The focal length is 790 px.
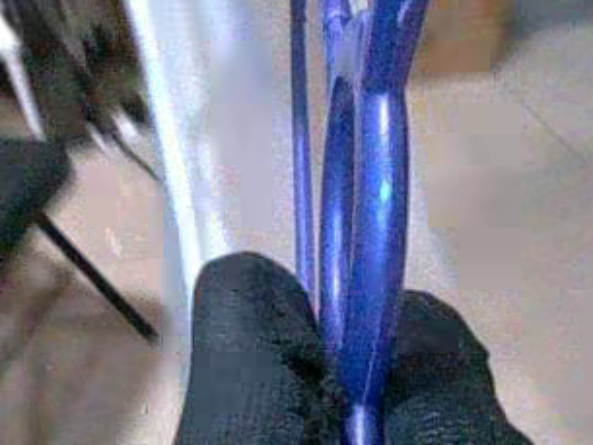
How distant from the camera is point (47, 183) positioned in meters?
0.926

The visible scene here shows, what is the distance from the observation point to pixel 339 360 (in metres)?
0.073

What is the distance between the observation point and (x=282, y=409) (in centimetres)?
6.5

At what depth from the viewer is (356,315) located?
7.2 centimetres

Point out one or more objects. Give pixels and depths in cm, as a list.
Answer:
- curved hook (380,142): 7.1 cm

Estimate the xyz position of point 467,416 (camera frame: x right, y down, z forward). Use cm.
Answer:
(1.4, 1.6, 6.6)

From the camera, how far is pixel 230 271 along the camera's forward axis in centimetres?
8.9

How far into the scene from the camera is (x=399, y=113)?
0.072 meters

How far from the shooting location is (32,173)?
92.5 centimetres

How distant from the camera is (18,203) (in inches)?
35.16

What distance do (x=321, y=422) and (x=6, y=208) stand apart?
0.884 metres

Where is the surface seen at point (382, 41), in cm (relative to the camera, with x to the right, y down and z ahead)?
(0.7, -1.5, 6.7)
